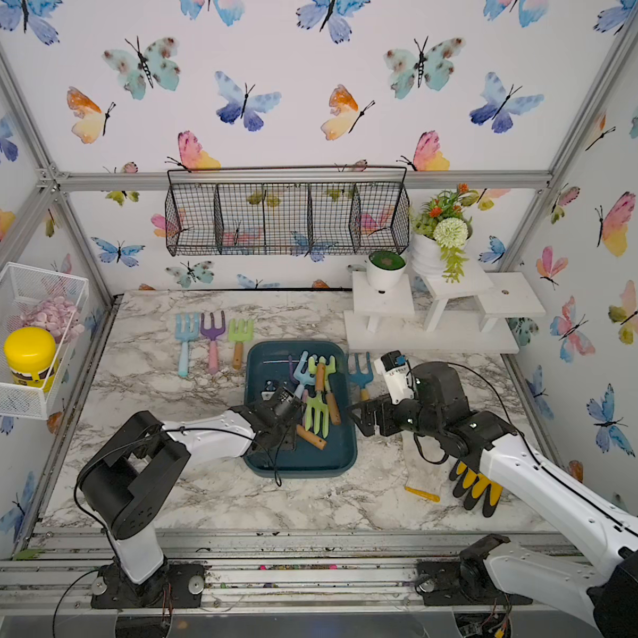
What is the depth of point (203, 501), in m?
0.856
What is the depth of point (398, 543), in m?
0.822
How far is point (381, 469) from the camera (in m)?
0.903
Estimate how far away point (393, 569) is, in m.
0.785
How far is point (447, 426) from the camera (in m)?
0.619
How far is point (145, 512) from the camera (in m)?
0.477
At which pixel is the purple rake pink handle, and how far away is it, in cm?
(212, 348), 110.2 cm
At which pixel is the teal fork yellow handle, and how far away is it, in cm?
(360, 377), 105.9 cm
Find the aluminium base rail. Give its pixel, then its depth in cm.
(304, 572), 78.1 cm
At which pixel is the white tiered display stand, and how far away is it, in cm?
(460, 327), 113.2 cm
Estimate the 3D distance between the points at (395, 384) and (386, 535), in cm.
34.1
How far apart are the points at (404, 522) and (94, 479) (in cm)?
63.0
